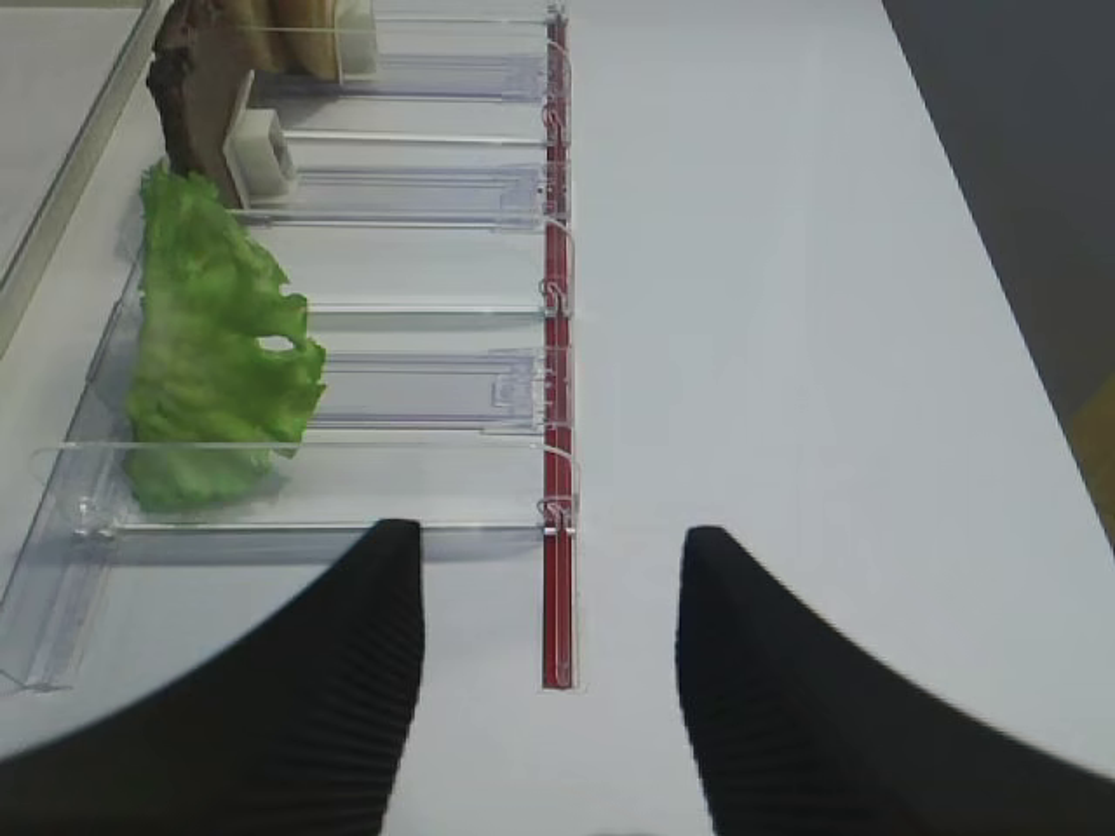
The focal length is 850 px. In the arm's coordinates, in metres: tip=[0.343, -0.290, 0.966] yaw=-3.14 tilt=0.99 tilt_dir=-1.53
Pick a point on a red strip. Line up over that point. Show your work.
Red strip: at (558, 438)
Spot straight below the gripper: (585, 792)
Gap right in the picture ≈ -0.009 m
Gap up in the picture ≈ 0.127 m
Picture right, in the arm's axes = (cos(yaw), sin(yaw)) = (cos(-3.14), sin(-3.14)) = (-1.000, -0.002)
Picture up, in the arm's axes = (-sin(yaw), cos(yaw)) = (0.002, -1.000)
Move = gap right × picture right + gap up × picture up = -0.009 × (-1.000, -0.002) + 0.127 × (0.002, -1.000) = (0.009, -0.127) m
Goal = tip + move = (0.343, -0.290) + (0.009, -0.127) = (0.352, -0.417) m
Length of the move = √(0.009² + (-0.127)²) = 0.127 m
Lined up before the move (within 0.02 m)? 0.127 ≥ 0.02, so no
